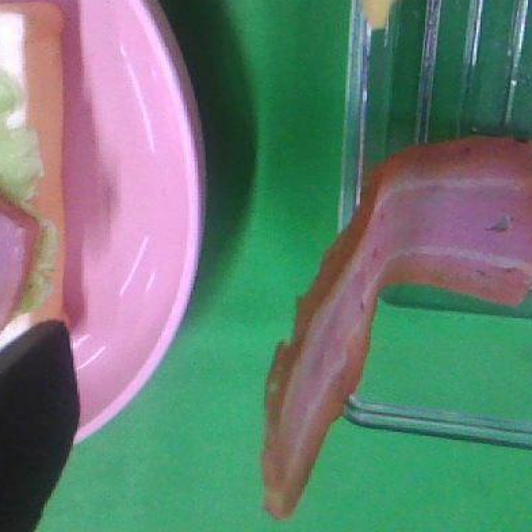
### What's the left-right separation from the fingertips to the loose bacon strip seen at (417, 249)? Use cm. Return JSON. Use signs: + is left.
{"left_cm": -3.3}

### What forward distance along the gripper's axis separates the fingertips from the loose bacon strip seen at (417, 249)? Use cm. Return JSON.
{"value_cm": 7.4}

